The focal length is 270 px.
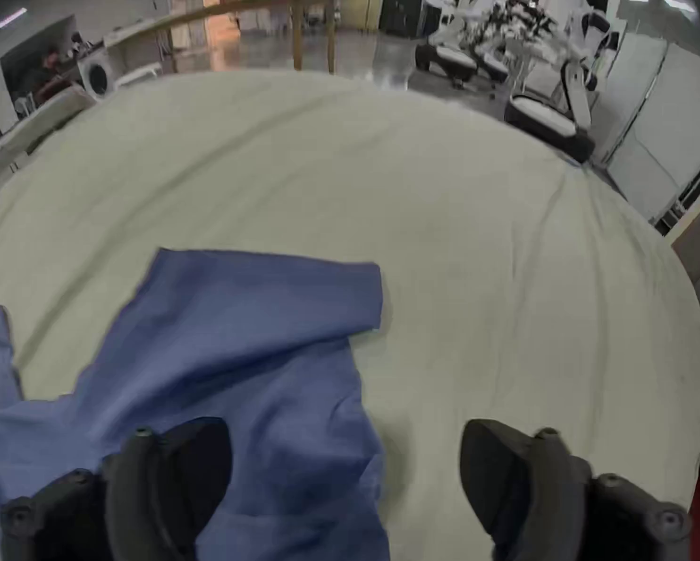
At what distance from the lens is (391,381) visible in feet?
0.47

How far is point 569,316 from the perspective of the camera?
0.598 feet

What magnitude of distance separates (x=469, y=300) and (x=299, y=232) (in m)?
0.14

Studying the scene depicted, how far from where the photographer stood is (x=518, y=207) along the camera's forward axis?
25.9cm

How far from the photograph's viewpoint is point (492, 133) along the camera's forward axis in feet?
1.28

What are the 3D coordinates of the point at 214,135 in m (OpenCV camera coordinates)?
(-0.174, -0.193, 0.290)

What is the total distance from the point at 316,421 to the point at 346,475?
0.107ft

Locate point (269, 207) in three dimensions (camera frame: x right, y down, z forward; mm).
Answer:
(-67, -62, 213)

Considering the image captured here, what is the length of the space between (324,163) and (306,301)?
0.541 ft

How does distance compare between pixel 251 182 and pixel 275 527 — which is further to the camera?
pixel 251 182

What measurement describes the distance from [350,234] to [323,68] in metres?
3.04

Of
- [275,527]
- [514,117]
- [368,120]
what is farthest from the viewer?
[514,117]

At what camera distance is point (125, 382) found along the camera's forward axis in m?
0.12

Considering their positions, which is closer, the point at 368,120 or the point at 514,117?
the point at 368,120

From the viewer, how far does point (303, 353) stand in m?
0.15

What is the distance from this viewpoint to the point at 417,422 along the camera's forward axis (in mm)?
130

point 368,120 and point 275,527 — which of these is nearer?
point 275,527

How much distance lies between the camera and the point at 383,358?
14.9cm

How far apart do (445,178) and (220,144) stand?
0.869 ft

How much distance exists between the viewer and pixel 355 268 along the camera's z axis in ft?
0.59

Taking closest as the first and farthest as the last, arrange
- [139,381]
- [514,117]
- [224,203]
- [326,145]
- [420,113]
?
[139,381], [224,203], [326,145], [420,113], [514,117]

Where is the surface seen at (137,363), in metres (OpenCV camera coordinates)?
(-0.131, 0.048, 0.125)

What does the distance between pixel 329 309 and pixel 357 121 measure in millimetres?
295
